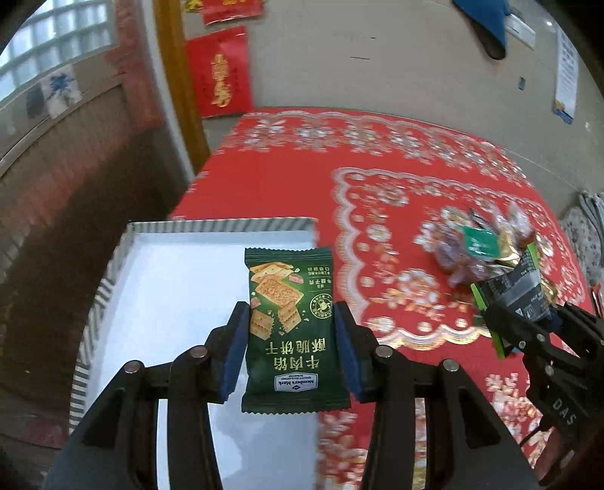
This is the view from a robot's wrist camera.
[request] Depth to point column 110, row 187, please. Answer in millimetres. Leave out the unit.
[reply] 367
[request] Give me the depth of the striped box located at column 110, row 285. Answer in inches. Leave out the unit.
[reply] 7.8
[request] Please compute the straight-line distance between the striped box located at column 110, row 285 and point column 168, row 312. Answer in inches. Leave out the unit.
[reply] 3.1
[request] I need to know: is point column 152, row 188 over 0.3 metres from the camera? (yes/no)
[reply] Yes
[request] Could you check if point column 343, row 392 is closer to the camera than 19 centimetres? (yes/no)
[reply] Yes
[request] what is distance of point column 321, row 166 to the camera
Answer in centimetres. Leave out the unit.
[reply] 35.6
